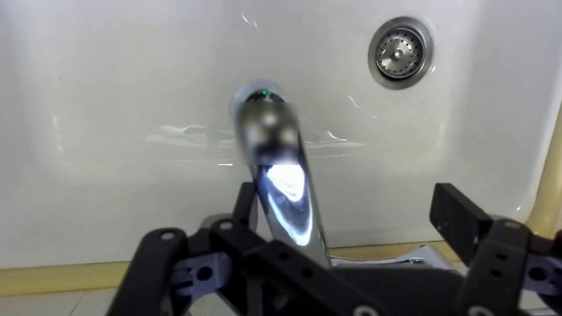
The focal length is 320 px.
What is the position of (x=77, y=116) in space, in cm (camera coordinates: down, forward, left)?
(-6.1, 46.1, 29.6)

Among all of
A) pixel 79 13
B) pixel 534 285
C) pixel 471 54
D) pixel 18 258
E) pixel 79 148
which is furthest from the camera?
pixel 471 54

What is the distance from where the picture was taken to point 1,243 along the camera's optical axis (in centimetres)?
37.0

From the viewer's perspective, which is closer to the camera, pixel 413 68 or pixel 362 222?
pixel 362 222

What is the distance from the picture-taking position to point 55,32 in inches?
16.86

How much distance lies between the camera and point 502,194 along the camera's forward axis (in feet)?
1.560

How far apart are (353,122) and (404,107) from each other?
9.1 centimetres

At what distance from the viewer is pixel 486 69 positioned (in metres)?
0.492

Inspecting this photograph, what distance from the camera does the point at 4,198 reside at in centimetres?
39.7

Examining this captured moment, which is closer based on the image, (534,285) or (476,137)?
(534,285)

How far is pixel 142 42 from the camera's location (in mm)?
449

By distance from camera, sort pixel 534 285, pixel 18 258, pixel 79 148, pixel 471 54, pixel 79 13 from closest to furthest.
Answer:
pixel 534 285, pixel 18 258, pixel 79 13, pixel 79 148, pixel 471 54

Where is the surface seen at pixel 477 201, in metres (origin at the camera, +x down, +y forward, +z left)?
(0.066, 0.505, -0.303)

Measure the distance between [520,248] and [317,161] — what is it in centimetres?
43.9

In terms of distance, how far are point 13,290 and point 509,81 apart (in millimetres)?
684

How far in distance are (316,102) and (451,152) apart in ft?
0.827

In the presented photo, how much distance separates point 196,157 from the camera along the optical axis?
504mm

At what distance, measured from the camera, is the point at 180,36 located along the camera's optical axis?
45.4cm

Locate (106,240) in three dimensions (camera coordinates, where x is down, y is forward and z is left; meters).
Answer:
(0.104, 0.411, 0.226)

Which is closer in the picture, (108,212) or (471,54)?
(108,212)

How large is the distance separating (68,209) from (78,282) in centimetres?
11.5

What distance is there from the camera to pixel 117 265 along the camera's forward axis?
395mm

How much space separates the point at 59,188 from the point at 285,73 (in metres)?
0.367
